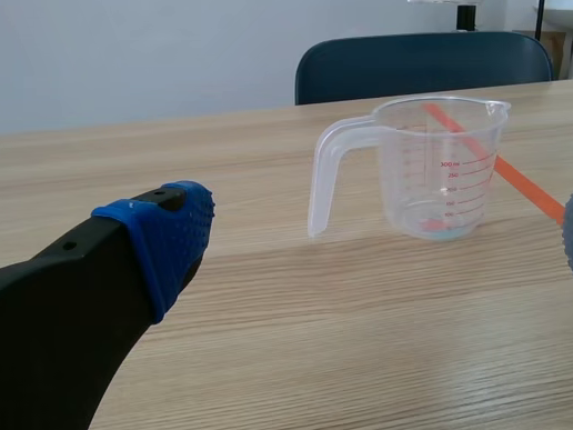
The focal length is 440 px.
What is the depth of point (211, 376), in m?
0.23
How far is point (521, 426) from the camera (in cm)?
19.0
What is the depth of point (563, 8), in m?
2.14
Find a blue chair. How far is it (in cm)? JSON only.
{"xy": [420, 63], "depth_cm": 76.3}
